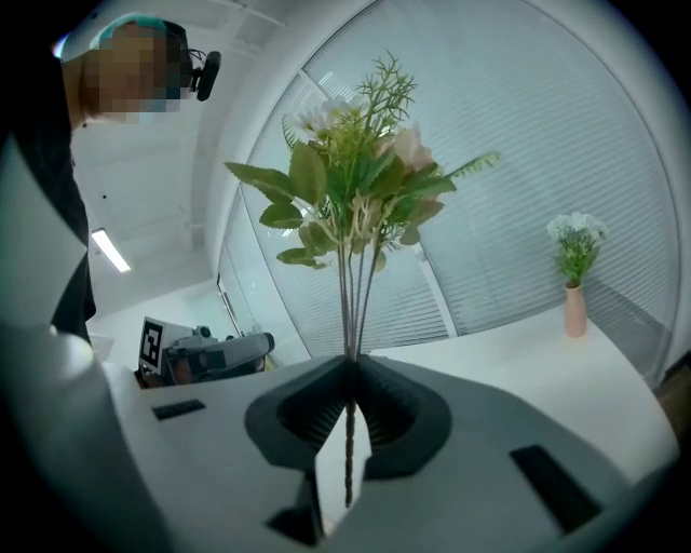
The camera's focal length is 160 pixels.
What's nearer the camera in this picture, the spot at (x=206, y=258) or the flowers seen at (x=350, y=162)? the flowers seen at (x=350, y=162)
camera distance: the spot at (x=299, y=293) less than the spot at (x=297, y=175)? Reply YES or NO. NO
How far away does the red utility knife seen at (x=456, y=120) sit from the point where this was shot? I'd need a view that shows the red utility knife, and this one doesn't.
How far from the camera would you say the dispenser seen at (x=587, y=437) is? The camera can't see the dispenser from here.
How far is the spot at (x=297, y=340) from where the picture was taken? 127.3 centimetres
